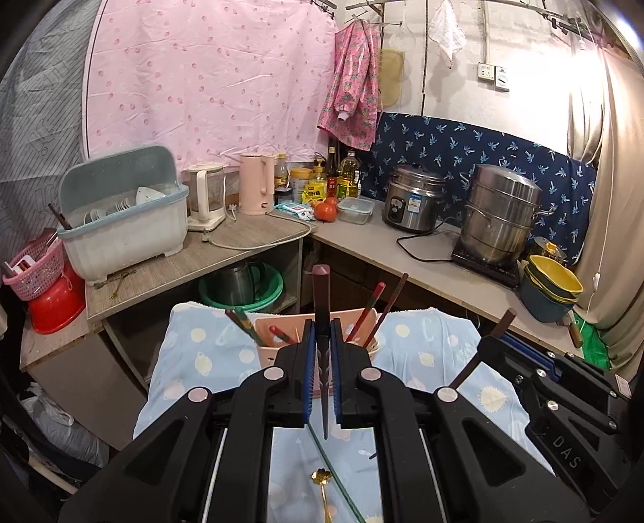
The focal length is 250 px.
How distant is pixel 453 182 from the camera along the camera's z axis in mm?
1036

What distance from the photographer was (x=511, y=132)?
81.3 cm

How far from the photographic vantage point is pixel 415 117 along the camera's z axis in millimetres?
1014

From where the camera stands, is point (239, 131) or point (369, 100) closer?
point (239, 131)

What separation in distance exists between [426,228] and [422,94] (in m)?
0.755

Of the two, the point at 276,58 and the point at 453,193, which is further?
the point at 453,193

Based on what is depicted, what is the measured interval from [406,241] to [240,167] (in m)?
0.713

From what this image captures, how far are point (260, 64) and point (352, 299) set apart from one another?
3.631 feet

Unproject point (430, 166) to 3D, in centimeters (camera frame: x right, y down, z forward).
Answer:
(53.5, -46.6, 107.8)

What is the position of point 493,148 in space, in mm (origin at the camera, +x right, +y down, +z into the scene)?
(762, -502, 827)

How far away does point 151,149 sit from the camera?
1.801 ft

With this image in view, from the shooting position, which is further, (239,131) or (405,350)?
(239,131)

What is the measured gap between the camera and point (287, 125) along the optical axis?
1.083 metres

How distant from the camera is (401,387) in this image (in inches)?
2.74

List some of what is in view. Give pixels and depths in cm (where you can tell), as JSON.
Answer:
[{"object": "L-shaped counter", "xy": [255, 231], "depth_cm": 82.3}, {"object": "steel steamer pot", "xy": [498, 213], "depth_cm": 63.4}, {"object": "pink utensil basket", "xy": [280, 322]}, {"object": "dark chopstick", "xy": [322, 294], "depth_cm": 11.0}, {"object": "blue cloth", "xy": [210, 354], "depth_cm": 42.0}, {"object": "dish-drainer box", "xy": [120, 225], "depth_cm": 45.4}]

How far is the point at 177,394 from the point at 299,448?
0.232 m

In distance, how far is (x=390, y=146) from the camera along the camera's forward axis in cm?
118.0

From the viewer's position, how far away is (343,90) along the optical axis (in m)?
0.987
